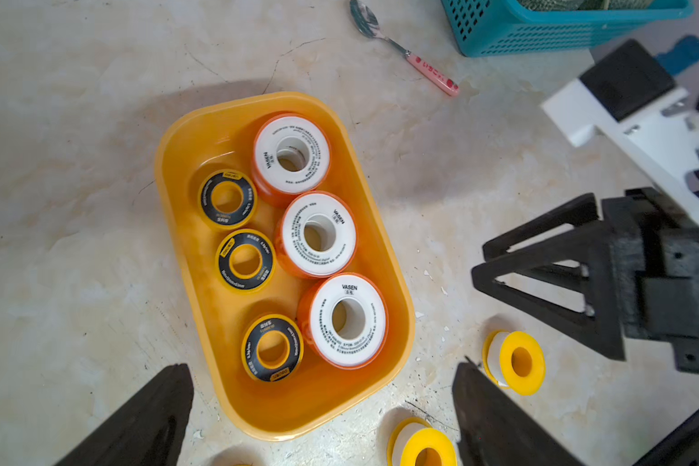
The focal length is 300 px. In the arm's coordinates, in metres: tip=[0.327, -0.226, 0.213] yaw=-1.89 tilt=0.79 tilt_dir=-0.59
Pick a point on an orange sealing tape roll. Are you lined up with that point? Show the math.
Orange sealing tape roll: pixel (361, 315)
Where the gripper would land if it went straight down: (262, 335)
Error right in the picture: about 0.081 m
Error up in the picture: about 0.015 m
Picture right, in the arm's axes = (cos(yaw), sin(yaw)) = (cos(-1.89), sin(-1.89)) = (-0.314, -0.949)
Picture up, in the arm's axes = (-sin(yaw), cos(yaw)) = (0.949, -0.314)
Move = error right * picture right + error up * picture up = 0.081 * (-0.314, -0.949) + 0.015 * (0.949, -0.314) = (-0.011, -0.082) m
Goal = tip + move = (0.327, -0.226) + (-0.011, -0.082) = (0.316, -0.308) m
Distance to move = sqrt((-0.011)^2 + (-0.082)^2) = 0.083 m
Lined up (within 0.02 m)? 0.083 >= 0.02, so no
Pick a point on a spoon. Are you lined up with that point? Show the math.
Spoon: pixel (361, 13)
Where the gripper would land if it went straight down: (262, 335)
Error right in the picture: about 0.107 m
Error up in the picture: about 0.349 m
Picture right, in the arm's axes = (cos(yaw), sin(yaw)) = (cos(-1.89), sin(-1.89)) = (-0.314, -0.949)
Picture up, in the arm's axes = (-sin(yaw), cos(yaw)) = (0.949, -0.314)
Move = error right * picture right + error up * picture up = 0.107 * (-0.314, -0.949) + 0.349 * (0.949, -0.314) = (0.298, -0.211) m
Goal = tip + move = (0.327, -0.226) + (0.298, -0.211) = (0.625, -0.437) m
Distance to move = sqrt(0.298^2 + (-0.211)^2) = 0.365 m
Lined up (within 0.02 m)? 0.365 >= 0.02, so no
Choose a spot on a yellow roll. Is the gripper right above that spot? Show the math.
Yellow roll: pixel (515, 367)
Where the gripper would land if it went straight down: (262, 335)
Error right in the picture: about 0.274 m
Error up in the picture: about -0.038 m
Picture right, in the arm's axes = (cos(yaw), sin(yaw)) = (cos(-1.89), sin(-1.89)) = (-0.314, -0.949)
Picture up, in the arm's axes = (-sin(yaw), cos(yaw)) = (0.949, -0.314)
Move = error right * picture right + error up * picture up = 0.274 * (-0.314, -0.949) + (-0.038) * (0.949, -0.314) = (-0.122, -0.248) m
Goal = tip + move = (0.327, -0.226) + (-0.122, -0.248) = (0.205, -0.474) m
Distance to move = sqrt((-0.122)^2 + (-0.248)^2) = 0.276 m
Lined up (within 0.02 m)? 0.276 >= 0.02, so no
